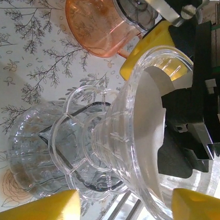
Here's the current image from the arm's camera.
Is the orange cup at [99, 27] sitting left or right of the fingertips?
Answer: left
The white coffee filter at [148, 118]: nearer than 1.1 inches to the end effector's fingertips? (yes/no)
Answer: no
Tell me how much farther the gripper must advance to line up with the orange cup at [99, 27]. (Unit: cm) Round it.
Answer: 29
